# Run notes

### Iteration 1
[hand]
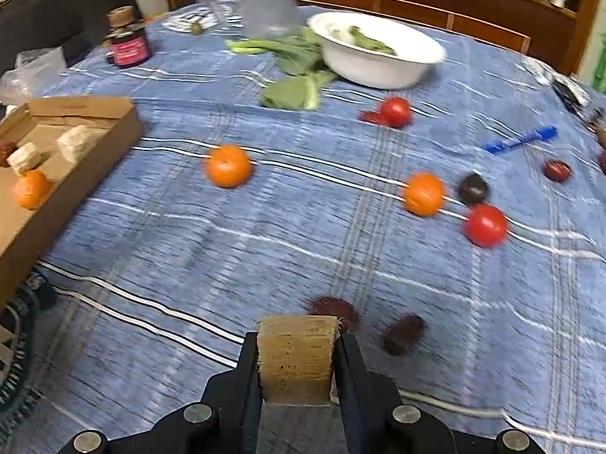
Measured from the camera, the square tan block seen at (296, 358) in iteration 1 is 104 millimeters away.

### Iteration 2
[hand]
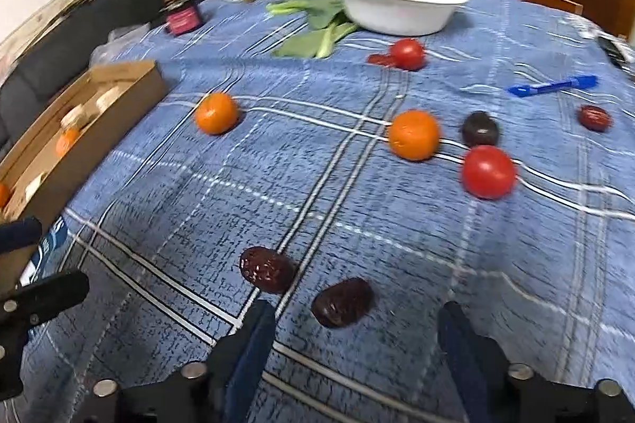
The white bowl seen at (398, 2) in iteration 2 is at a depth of 244 millimeters.
